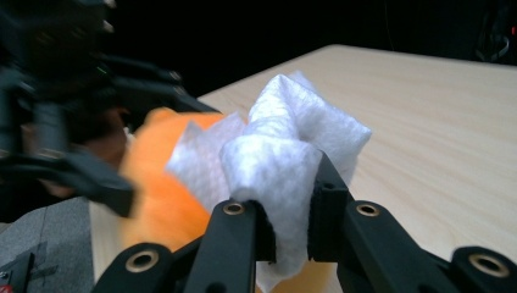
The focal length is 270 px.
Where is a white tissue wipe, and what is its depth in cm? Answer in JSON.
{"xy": [270, 164], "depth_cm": 7.4}
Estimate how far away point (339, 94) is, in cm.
43.8
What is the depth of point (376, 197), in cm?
24.5
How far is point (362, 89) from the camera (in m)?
0.439
